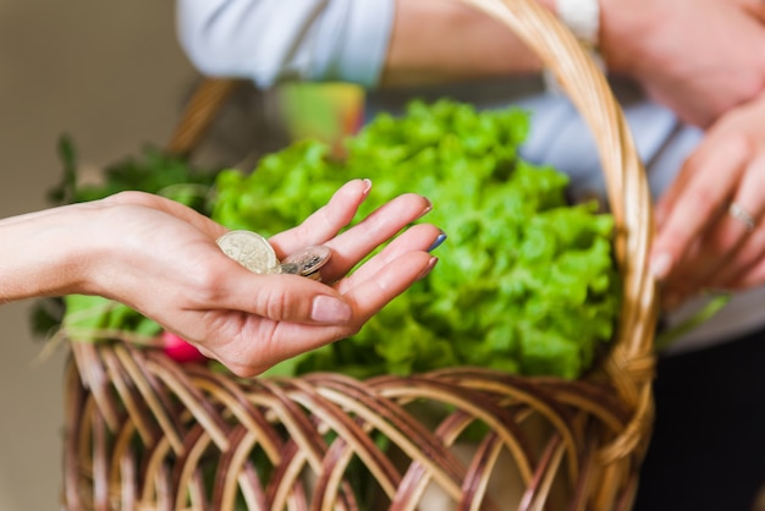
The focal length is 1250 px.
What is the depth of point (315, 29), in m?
0.61
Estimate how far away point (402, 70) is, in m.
0.63
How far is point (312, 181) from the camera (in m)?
0.59
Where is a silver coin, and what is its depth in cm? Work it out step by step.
Pixel: (249, 251)
Opposite edges: (221, 236), (280, 269)
Span in pixels = sqrt((280 - 221)^2 + (269 - 236)^2) = 68 px
Physical span ≈ 2.3 cm
Distance from the camera = focal length * physical span / span in pixels = 1250 * 2.3 / 68 = 42.3 cm
